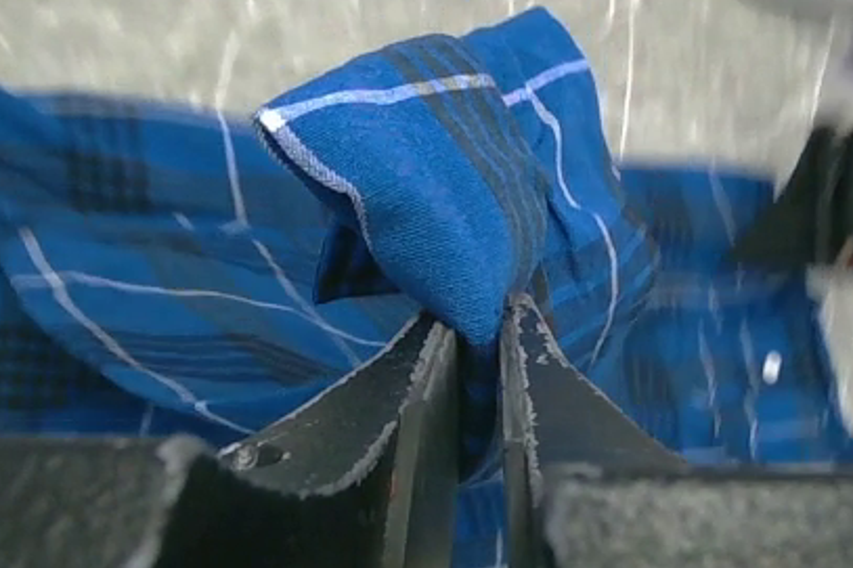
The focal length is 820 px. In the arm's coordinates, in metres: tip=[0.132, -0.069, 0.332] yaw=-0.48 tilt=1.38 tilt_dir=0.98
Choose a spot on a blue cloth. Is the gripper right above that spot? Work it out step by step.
Blue cloth: at (439, 170)
Where the gripper would land: (484, 306)
Gap right in the image ~ -0.015 m
Gap up in the image ~ 0.018 m
Image right, in the arm's axes = (cos(yaw), sin(yaw)) = (cos(-0.48), sin(-0.48)) = (0.887, -0.462)
Image up, in the arm's axes = (-sin(yaw), cos(yaw)) = (0.462, 0.887)
Move = gap right * image right + gap up * image up = -0.015 * (0.887, -0.462) + 0.018 * (0.462, 0.887) = (-0.005, 0.023) m
Goal = tip + move = (0.132, -0.069) + (-0.005, 0.023) = (0.127, -0.046) m
Distance to move = sqrt((-0.005)**2 + 0.023**2) = 0.024 m
Lined up (within 0.02 m)? 0.024 >= 0.02, so no
